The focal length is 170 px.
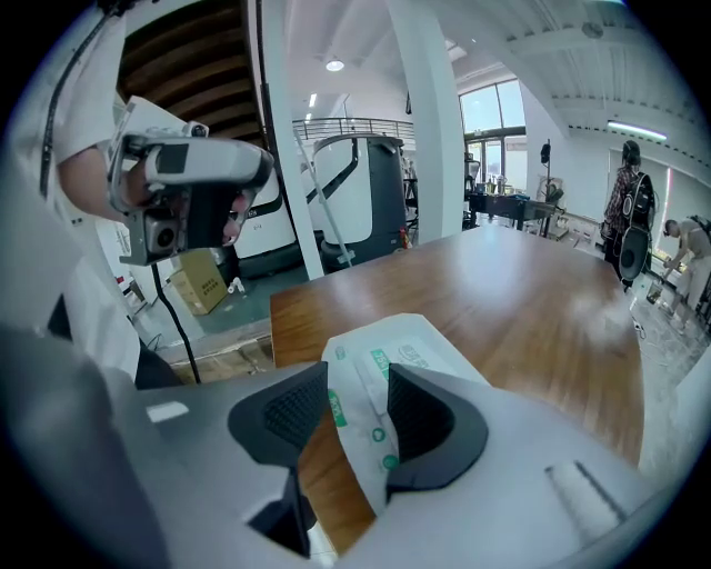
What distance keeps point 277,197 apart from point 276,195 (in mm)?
23

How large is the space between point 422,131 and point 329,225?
3.186 feet

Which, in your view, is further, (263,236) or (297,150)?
(263,236)

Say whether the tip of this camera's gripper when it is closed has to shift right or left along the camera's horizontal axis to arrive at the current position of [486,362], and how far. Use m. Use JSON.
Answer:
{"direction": "right", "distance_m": 0.155}

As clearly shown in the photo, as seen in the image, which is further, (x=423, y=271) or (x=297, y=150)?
(x=297, y=150)

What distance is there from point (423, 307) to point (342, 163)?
119.4 cm

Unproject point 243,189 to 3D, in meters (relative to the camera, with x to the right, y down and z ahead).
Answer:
(-0.081, -0.065, 0.097)

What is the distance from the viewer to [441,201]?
0.891m

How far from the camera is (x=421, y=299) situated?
277 millimetres

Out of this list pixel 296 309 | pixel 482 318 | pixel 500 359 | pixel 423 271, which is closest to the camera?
pixel 500 359

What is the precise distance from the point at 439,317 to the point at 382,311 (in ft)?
0.288

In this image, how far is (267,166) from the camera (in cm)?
8.3

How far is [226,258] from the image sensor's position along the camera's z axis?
1471 mm

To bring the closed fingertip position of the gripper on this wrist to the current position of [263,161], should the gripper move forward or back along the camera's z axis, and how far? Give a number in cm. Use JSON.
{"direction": "back", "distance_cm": 2.6}

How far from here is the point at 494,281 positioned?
0.287 m

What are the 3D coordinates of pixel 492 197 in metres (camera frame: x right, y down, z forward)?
(1.045, -0.645, 1.005)

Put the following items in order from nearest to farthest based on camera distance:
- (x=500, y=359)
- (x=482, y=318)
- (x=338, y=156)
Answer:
(x=500, y=359), (x=482, y=318), (x=338, y=156)

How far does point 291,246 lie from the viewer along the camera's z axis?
159.3cm

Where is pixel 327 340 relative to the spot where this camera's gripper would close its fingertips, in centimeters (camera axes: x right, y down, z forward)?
(-3.5, 3.1, 11.9)

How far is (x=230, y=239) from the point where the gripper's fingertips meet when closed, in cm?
14.4

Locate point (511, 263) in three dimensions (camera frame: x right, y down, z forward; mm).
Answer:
(393, -43, 337)

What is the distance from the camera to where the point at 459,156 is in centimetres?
78.3

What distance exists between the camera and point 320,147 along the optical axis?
3.307 ft

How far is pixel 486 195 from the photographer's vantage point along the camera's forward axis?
3.478 ft

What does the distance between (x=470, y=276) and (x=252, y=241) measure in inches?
66.86

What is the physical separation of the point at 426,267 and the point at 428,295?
116 mm

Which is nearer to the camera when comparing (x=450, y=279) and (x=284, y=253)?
(x=450, y=279)
